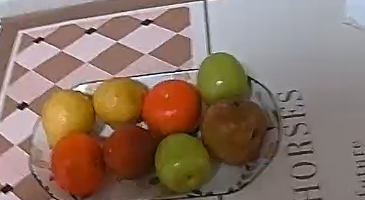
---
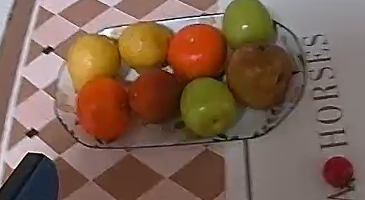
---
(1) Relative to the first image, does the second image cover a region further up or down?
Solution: down
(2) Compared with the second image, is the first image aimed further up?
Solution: yes
